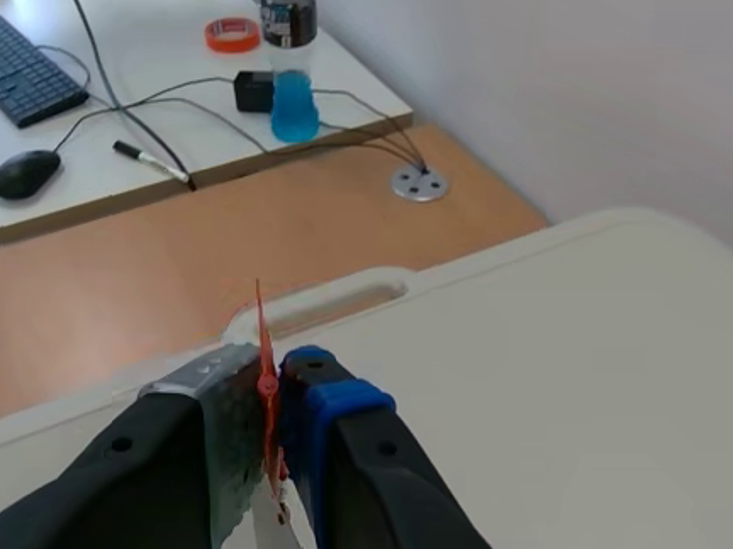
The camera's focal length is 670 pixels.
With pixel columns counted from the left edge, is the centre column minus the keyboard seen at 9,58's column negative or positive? Positive
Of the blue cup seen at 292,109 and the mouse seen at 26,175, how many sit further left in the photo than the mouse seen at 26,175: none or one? None
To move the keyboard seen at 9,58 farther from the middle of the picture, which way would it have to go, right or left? Left
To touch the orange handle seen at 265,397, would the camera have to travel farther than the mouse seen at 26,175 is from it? No
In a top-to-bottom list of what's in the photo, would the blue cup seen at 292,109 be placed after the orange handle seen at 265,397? No
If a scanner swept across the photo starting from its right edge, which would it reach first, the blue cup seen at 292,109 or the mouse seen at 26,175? The blue cup
